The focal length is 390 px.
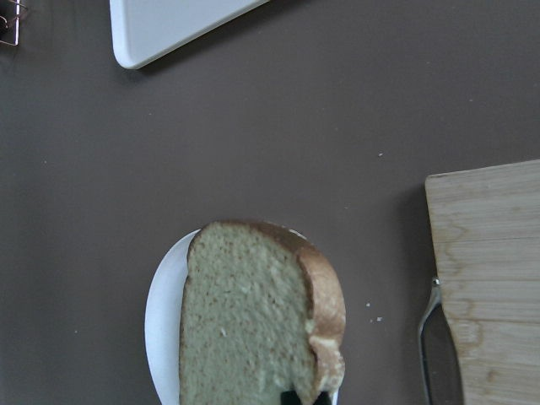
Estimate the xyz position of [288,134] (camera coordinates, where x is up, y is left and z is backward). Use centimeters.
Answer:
(5.4, -1.4, -31.7)

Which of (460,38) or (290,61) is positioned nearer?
(460,38)

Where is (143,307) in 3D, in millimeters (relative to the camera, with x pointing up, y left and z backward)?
(-115, 138, -422)

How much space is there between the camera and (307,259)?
14.2 cm

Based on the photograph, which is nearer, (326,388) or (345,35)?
(326,388)

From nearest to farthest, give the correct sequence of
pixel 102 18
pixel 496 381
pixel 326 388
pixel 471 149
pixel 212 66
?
1. pixel 326 388
2. pixel 496 381
3. pixel 471 149
4. pixel 212 66
5. pixel 102 18

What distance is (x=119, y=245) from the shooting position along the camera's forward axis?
1.465 feet

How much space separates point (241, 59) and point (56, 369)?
0.48 m

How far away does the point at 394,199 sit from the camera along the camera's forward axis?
0.27 meters

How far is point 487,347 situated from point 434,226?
73 millimetres

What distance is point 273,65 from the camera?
325 millimetres

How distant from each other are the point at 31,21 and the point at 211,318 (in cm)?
60.8

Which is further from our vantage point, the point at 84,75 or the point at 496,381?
the point at 84,75

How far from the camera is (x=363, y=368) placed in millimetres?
280

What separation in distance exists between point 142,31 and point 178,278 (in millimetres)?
268

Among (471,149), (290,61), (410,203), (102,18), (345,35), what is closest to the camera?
(471,149)

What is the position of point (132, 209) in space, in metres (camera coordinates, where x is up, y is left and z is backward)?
(-0.009, 0.153, -0.432)

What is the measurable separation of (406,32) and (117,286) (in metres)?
0.39

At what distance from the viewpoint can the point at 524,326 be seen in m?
0.21

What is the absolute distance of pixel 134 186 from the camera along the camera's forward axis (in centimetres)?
43.0

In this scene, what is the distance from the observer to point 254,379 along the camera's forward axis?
5.85 inches

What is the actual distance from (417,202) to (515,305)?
0.269ft

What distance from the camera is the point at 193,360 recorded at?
176 mm
